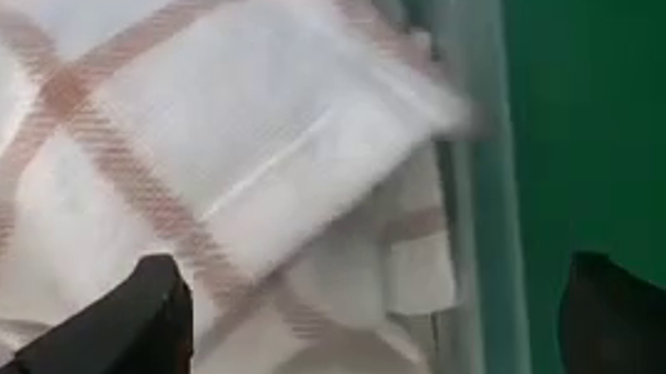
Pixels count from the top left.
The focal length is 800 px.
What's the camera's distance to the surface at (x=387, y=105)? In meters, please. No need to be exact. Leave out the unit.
0.16

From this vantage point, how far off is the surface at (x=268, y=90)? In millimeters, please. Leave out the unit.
165

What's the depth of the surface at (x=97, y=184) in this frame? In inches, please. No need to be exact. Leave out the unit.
7

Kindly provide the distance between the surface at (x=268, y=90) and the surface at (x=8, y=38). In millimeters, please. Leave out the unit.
62

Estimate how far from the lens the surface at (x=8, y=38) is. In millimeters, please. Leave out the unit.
175

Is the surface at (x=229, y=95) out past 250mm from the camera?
No

